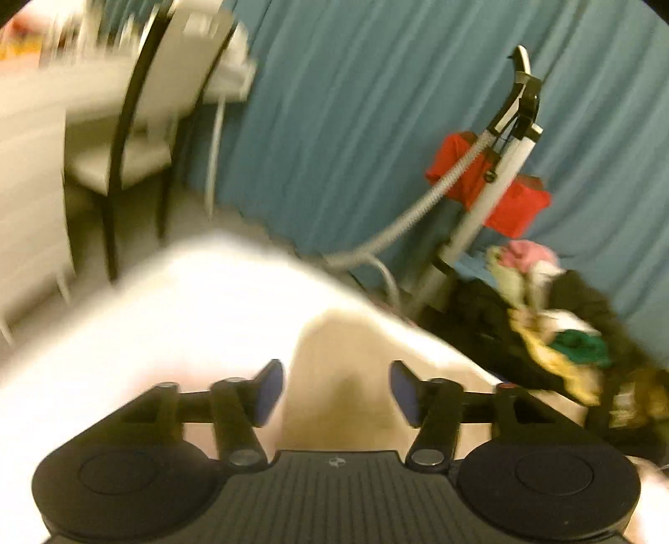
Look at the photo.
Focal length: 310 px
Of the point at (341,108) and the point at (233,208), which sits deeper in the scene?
the point at (233,208)
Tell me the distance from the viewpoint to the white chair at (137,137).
about 869 mm
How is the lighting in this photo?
The light is very bright on the left, where the pale surface is washed out.
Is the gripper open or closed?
It is open.
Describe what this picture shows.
A black gripper is in front of a bright, pale surface in a room with a blue curtain, a chair by a white desk, a grey hose and tube with a handle, and a pile of colorful fabric.
